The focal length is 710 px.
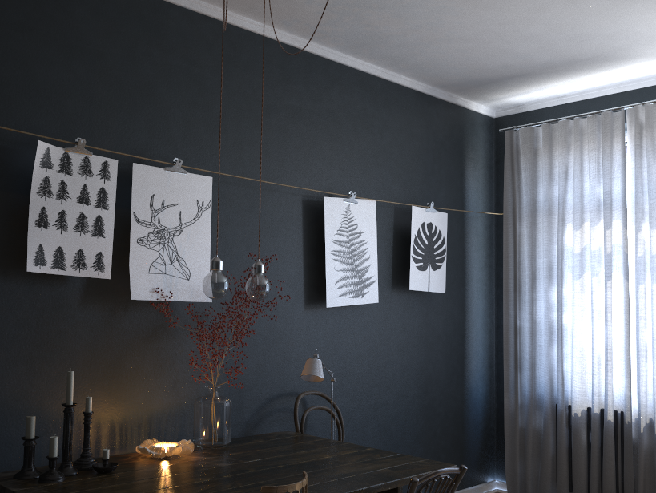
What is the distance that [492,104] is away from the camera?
5.57 m

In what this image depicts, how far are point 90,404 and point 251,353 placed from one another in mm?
1124

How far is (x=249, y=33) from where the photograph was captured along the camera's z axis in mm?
4012

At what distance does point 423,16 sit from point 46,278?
93.9 inches

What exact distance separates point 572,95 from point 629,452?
254cm

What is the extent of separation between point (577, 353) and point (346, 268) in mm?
1825

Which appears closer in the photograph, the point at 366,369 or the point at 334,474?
the point at 334,474

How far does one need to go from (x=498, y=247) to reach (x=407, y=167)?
120 centimetres

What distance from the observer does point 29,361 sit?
3.06 metres

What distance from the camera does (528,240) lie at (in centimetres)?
526

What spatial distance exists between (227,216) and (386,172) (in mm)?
1374

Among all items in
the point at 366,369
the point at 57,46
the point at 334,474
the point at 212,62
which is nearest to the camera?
the point at 334,474

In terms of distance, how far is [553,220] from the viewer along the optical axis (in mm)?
5174

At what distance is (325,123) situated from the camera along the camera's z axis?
440cm

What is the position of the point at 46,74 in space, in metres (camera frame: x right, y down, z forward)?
(-1.26, -0.77, 3.17)

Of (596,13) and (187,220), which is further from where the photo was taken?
(596,13)

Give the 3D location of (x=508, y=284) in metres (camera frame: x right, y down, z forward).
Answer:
(1.36, 0.29, 5.37)

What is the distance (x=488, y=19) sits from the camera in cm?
394

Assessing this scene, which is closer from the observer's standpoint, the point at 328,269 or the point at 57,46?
the point at 57,46

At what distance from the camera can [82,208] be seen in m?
3.16

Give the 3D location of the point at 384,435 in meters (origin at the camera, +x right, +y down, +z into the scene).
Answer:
(0.37, 1.24, 4.65)

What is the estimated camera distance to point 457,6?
3781 millimetres

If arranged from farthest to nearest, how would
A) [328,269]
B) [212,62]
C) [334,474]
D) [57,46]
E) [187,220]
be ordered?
[328,269]
[212,62]
[187,220]
[57,46]
[334,474]
